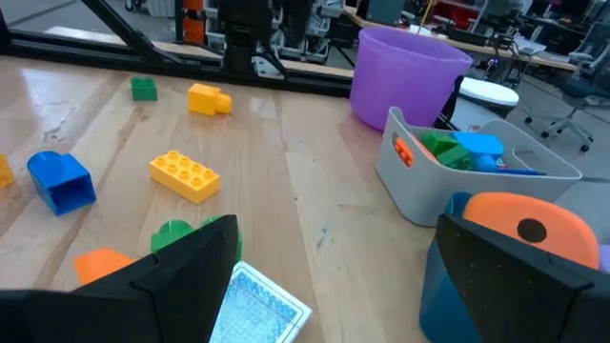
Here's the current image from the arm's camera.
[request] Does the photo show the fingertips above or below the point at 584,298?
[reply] above
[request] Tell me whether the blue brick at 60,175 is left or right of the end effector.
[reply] left
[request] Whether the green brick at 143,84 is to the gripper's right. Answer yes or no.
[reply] no
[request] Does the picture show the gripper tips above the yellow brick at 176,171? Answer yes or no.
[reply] no
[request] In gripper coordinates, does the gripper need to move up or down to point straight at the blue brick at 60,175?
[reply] down
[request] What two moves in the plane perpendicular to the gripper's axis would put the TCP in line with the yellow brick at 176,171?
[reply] 13.7 cm to the left, then 4.9 cm down
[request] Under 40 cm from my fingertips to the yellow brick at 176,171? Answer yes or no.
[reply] yes
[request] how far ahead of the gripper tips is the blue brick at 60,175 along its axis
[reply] 13.6 cm
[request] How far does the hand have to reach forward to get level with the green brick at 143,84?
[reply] 35.5 cm
